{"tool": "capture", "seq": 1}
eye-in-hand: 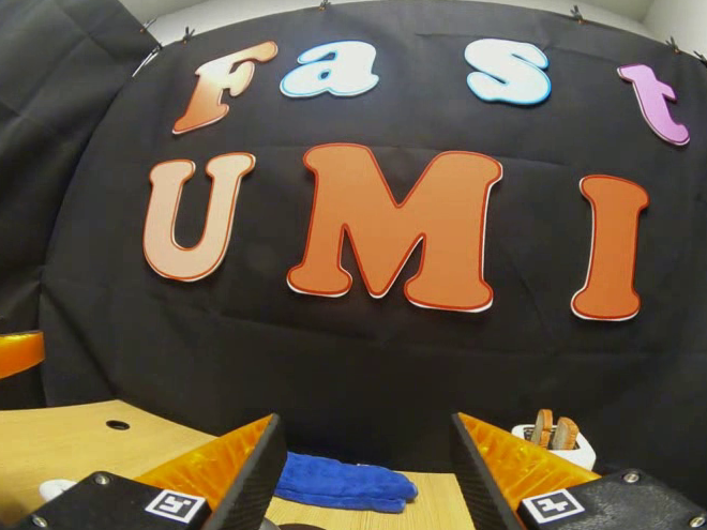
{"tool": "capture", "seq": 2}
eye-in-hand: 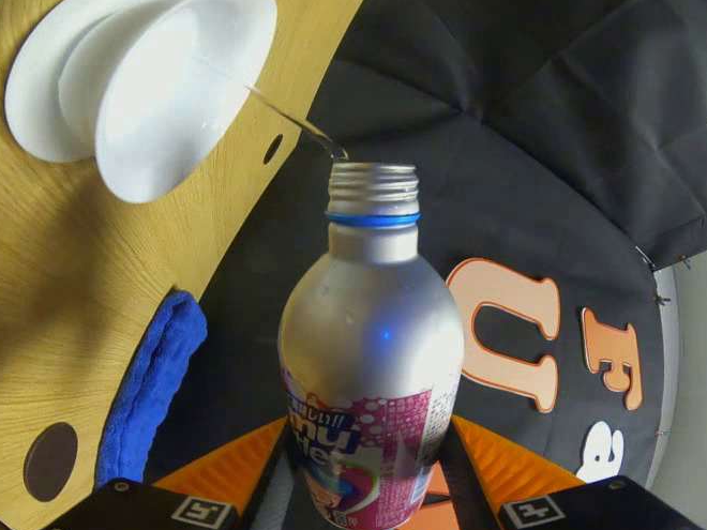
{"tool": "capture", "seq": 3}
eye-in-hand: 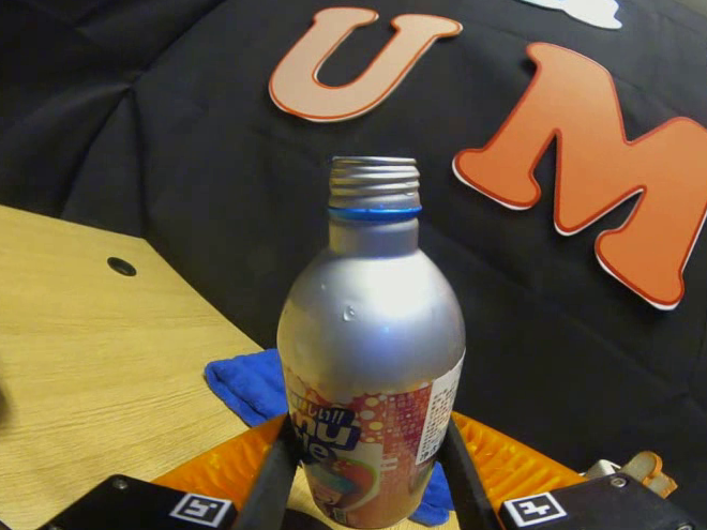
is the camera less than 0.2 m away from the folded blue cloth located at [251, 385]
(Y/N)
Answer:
N
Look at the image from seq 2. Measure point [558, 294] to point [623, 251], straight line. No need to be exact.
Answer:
approximately 0.50 m
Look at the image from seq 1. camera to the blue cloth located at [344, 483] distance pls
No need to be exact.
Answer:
approximately 0.46 m
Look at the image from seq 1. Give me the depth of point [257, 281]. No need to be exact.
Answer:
approximately 0.62 m
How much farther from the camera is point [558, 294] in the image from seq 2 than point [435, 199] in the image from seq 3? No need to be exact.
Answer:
0.25 m
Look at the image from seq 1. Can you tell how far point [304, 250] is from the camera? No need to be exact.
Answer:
approximately 0.61 m
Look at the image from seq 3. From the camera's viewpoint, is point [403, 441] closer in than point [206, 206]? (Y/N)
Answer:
Y
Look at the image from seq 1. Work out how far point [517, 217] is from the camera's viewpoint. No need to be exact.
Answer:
approximately 0.53 m
